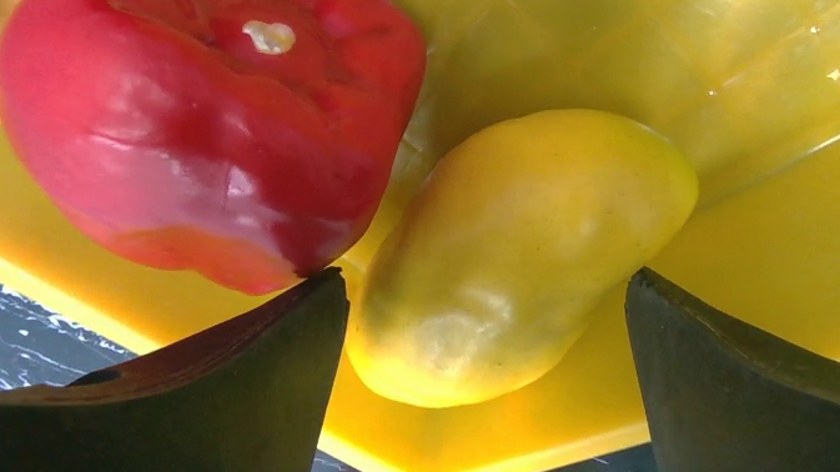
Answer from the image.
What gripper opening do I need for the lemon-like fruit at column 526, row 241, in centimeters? 6 cm
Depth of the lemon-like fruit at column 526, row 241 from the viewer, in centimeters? 12 cm
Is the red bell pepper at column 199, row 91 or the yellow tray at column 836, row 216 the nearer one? the red bell pepper
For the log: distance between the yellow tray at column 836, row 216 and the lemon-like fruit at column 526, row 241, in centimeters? 7 cm
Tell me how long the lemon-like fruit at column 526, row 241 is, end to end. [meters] 0.10 m
